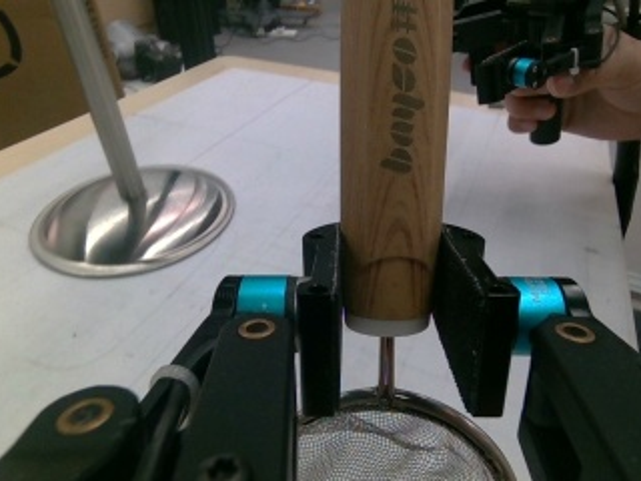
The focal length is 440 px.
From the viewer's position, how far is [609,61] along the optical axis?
26.7 centimetres

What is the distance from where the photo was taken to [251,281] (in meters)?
0.08

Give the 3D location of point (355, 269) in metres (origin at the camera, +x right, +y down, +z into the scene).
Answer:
(0.007, 0.006, 0.087)

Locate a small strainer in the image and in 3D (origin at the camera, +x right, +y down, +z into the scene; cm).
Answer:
(393, 151), at (1.4, -1.7, 8.0)

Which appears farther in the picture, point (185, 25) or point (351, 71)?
point (185, 25)

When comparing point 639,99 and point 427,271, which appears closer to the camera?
point 427,271

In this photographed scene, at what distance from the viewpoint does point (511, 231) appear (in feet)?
1.10

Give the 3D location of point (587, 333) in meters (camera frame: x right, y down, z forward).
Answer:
(0.039, 0.013, 0.060)

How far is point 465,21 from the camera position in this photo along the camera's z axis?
0.982 ft

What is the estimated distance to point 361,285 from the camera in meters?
0.09

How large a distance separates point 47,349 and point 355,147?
0.807ft

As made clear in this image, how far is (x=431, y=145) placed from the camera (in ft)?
0.27

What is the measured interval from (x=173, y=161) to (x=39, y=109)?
1625 millimetres

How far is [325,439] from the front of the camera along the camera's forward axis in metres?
0.10

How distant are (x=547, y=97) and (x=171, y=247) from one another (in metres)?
0.30

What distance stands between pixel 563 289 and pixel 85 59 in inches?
11.84

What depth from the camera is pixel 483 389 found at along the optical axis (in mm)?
69

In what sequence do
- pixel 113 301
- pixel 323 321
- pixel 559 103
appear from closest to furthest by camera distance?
pixel 323 321, pixel 113 301, pixel 559 103
